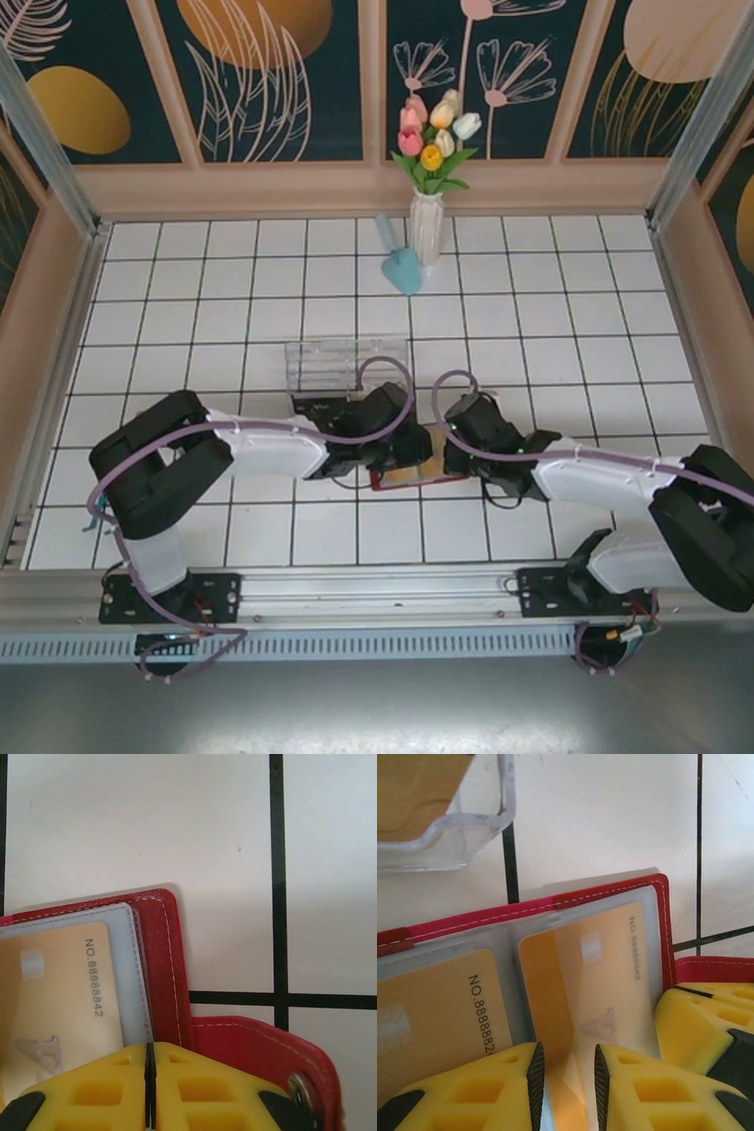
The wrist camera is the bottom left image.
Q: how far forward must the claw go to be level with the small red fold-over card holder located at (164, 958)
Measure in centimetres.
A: 1.7 centimeters
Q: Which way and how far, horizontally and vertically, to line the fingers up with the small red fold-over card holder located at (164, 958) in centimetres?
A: 0.4 centimeters to the right, 2.5 centimeters up
